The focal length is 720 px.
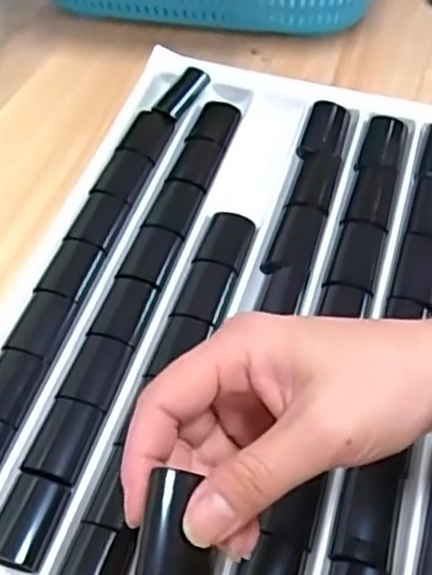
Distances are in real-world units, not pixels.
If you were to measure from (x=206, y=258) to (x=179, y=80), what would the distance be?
0.645ft

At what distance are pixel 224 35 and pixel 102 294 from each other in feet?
1.044

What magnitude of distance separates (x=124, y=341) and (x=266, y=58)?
1.062ft

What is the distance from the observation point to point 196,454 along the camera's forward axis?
30.0 centimetres

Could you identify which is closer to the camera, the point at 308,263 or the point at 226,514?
the point at 226,514

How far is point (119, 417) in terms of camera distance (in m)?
0.430

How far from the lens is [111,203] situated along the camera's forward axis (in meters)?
0.533

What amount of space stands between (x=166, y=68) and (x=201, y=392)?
0.417 meters

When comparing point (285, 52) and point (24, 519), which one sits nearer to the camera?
point (24, 519)

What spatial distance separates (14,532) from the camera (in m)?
0.399

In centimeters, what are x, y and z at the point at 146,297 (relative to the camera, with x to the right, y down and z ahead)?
(-4.6, 0.7, 48.1)

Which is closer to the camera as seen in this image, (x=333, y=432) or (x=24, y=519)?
(x=333, y=432)

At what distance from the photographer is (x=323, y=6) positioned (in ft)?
2.050

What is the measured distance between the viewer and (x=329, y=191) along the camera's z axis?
0.527 meters

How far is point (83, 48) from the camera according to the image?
666mm

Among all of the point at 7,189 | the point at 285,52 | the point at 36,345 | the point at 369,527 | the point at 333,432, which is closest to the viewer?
the point at 333,432

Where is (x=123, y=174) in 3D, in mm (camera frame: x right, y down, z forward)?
(-70, -85, 549)

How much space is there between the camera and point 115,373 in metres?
0.448

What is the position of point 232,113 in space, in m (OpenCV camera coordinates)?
(0.014, -0.145, 0.605)

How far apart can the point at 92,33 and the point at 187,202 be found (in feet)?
0.832

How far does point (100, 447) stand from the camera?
1.381 feet

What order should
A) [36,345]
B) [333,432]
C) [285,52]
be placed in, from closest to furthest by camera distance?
[333,432], [36,345], [285,52]

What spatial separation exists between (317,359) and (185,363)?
0.049 meters
